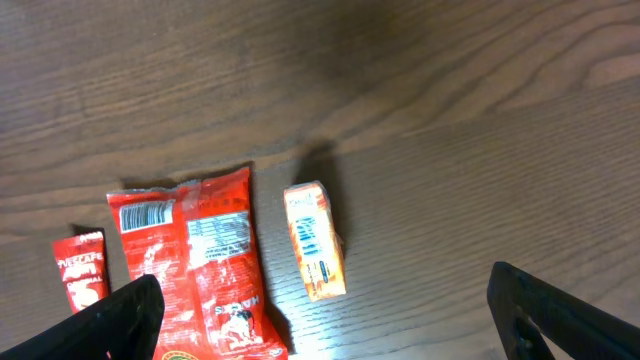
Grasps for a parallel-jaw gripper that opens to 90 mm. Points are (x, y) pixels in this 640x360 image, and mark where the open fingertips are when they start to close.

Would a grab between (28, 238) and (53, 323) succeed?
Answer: No

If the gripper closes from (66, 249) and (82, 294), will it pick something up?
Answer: No

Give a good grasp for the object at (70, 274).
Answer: [[38, 269], [129, 268]]

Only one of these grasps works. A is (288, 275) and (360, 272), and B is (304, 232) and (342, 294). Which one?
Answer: A

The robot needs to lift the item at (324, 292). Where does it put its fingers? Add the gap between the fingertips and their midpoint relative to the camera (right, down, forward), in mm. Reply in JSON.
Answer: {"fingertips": [[282, 242], [350, 228]], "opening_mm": 50, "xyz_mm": [-1, 41, 236]}

